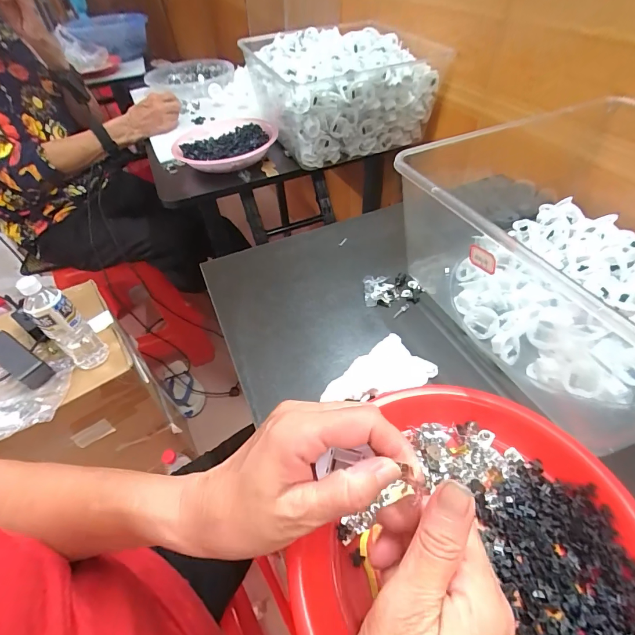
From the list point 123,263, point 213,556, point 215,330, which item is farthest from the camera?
point 215,330

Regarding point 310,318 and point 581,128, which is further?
point 581,128

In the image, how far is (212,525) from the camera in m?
0.190

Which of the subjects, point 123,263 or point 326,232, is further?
point 123,263

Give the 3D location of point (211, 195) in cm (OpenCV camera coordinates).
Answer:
(-18.6, -21.3, 64.0)

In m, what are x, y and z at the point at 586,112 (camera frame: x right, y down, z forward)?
(0.321, -0.244, 0.435)

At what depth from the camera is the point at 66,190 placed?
0.852 meters

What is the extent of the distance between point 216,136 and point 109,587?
0.729m

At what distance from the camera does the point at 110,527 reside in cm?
22.0

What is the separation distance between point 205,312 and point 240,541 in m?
1.044

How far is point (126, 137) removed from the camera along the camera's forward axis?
2.396 ft

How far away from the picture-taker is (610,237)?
412mm

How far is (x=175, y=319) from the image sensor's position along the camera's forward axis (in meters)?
1.071

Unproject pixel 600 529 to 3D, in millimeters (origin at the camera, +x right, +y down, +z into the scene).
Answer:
(188, 141, 243)

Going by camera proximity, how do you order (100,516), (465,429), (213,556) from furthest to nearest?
(465,429), (100,516), (213,556)

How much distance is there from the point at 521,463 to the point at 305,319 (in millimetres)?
239

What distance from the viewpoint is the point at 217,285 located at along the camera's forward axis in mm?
448

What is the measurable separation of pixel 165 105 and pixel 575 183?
0.740 m

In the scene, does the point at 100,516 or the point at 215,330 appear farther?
the point at 215,330

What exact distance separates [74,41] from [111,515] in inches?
55.22

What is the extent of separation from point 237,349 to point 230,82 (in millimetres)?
837

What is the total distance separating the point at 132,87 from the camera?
947 mm

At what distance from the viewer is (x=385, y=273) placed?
0.446 m
